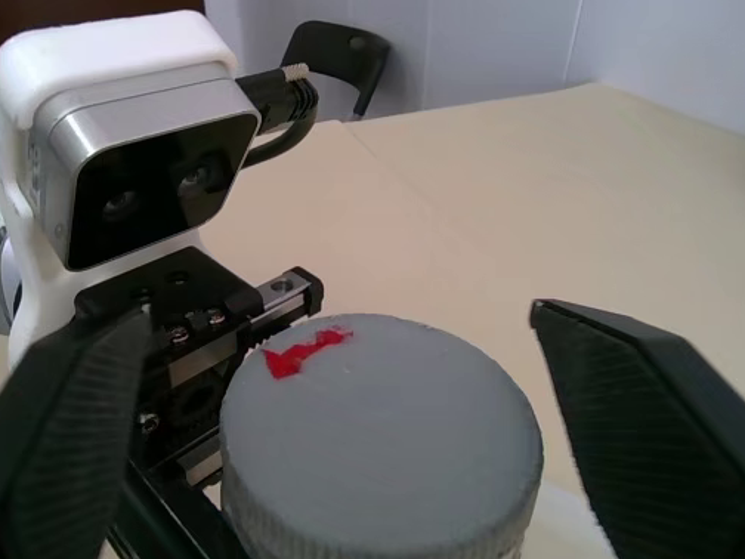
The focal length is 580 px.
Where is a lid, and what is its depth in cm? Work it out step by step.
Location: (379, 434)
Endpoints: (223, 454), (540, 454)
Size in the image = 540 - 223 = 317 px
Physical size ≈ 4.3 cm
Depth = focal length · physical size / size in the image = 580 · 4.3 / 317 = 7.9 cm
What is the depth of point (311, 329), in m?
0.10
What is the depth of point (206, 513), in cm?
10.7
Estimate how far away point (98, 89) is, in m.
0.10
